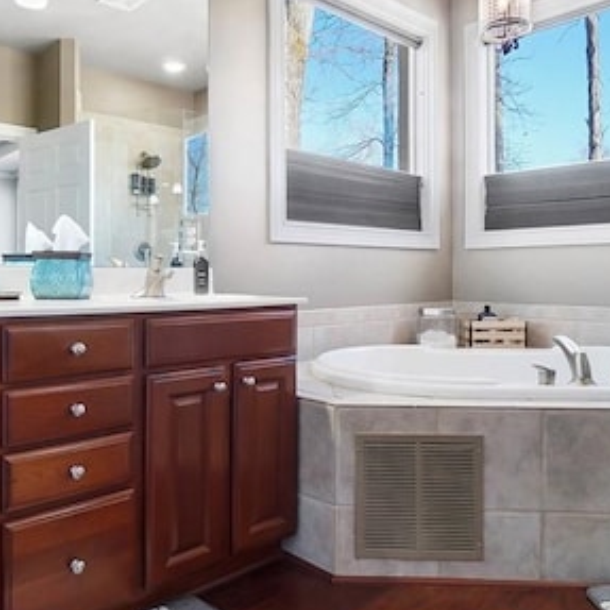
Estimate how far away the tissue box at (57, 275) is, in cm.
192.1
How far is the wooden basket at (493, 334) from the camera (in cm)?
327.1
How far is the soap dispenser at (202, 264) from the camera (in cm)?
247.7
